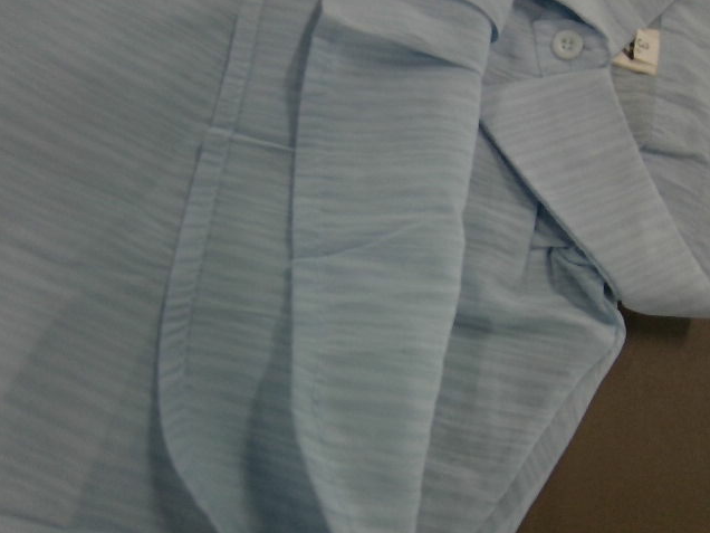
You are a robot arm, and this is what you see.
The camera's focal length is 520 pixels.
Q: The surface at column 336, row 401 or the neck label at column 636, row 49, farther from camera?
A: neck label at column 636, row 49
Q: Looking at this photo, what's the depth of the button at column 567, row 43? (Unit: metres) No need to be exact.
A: 0.21
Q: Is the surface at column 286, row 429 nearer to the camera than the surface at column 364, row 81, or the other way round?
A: surface at column 286, row 429
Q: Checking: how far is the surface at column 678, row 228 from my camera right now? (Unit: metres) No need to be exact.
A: 0.20
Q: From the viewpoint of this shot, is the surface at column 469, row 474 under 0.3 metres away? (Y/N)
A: Y
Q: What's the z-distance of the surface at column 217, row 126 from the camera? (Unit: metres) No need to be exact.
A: 0.17
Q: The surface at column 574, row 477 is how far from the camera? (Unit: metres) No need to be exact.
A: 0.17
